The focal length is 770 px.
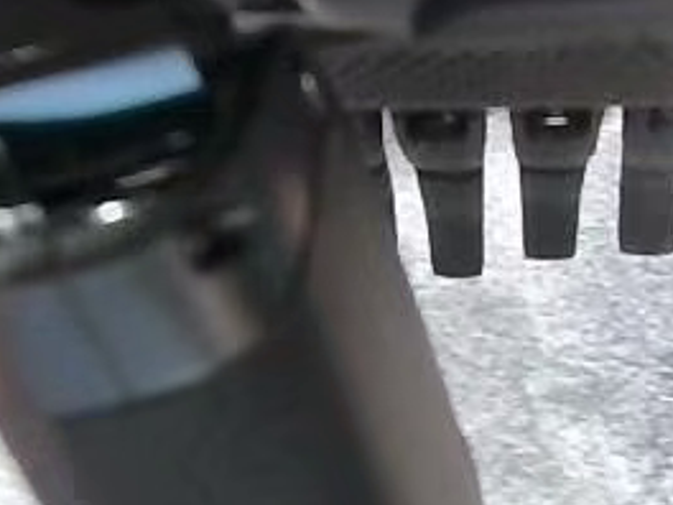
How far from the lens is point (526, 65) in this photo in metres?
0.072

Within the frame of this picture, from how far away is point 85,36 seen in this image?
61mm

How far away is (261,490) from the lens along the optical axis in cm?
6.4

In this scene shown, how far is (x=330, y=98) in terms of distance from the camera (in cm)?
6.9

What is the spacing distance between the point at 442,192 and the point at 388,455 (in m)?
0.076

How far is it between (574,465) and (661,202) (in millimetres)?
490

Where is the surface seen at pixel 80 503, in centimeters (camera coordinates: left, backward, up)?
(2.1, -6.6, -2.1)

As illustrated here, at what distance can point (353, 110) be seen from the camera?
0.079m

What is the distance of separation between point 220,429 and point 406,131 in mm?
65

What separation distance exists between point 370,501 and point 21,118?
0.136ft

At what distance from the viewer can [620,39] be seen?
0.208 ft

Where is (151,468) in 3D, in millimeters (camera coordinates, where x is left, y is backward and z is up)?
(14, -63, -17)

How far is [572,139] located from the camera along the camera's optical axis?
4.75 inches

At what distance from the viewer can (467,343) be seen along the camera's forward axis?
613 millimetres

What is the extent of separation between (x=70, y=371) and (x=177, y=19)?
2.7 cm

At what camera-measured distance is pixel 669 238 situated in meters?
0.134

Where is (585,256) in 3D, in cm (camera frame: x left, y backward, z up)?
(-20.5, -61.6, -0.1)
